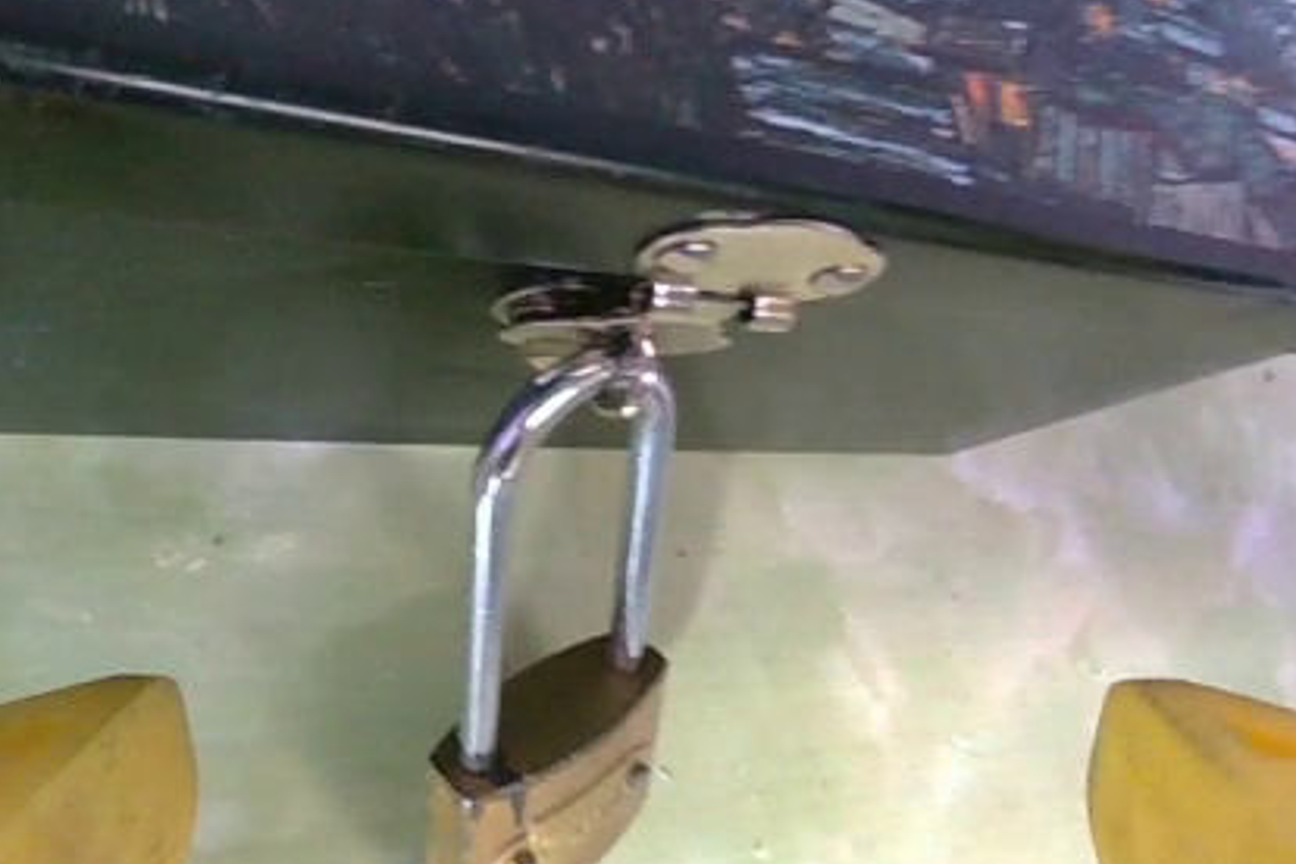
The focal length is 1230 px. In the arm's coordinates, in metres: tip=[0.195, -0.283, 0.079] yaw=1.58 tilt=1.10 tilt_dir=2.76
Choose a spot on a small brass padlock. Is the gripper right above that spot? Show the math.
Small brass padlock: pixel (549, 787)
Where the gripper would land: (310, 731)
Offset right in the image: about 0.017 m
Offset up in the image: about -0.006 m
Image right, in the arm's axes = (cos(yaw), sin(yaw)) = (cos(1.58), sin(1.58)) = (-0.009, 1.000)
Image up, in the arm's axes = (-sin(yaw), cos(yaw)) = (-1.000, -0.009)
Move = offset right * image right + offset up * image up = 0.017 * (-0.009, 1.000) + (-0.006) * (-1.000, -0.009) = (0.006, 0.017) m
Target = tip + move = (0.195, -0.283) + (0.006, 0.017) = (0.201, -0.266) m
Distance to move = sqrt(0.006^2 + 0.017^2) = 0.018 m
Lined up (within 0.02 m)? 0.018 < 0.02, so yes
